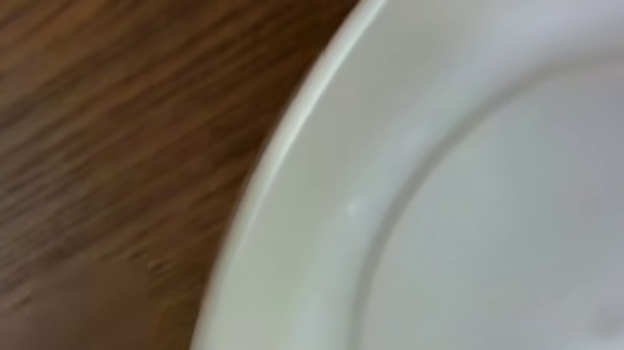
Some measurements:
(1) Guess how far the surface at (192, 195) is from the lens. In centimetres, please. Leave out the unit.
Solution: 11.3
(2) How far does the camera sit from the surface at (358, 115)? In centimetres, please. Leave out the unit.
Solution: 11.1
(3) Find the distance between the surface at (395, 236) and the camera. In centimetres, please. Leave out the unit.
Solution: 11.7
(4) Is the surface at (449, 75) more distant from the camera than 30 centimeters? Return a boolean.
Solution: False
(5) In the actual world, the surface at (192, 195) is how far from the surface at (121, 323)? In centimetres, please. Leave out the unit.
Solution: 3.0
(6) How far does the camera sit from the surface at (28, 188)? In centimetres, please. Leave out the unit.
Solution: 10.4
(7) Based on this photo, what's the distance between the surface at (28, 188) and the surface at (395, 236)? In centimetres, please. Leave out the unit.
Solution: 7.0
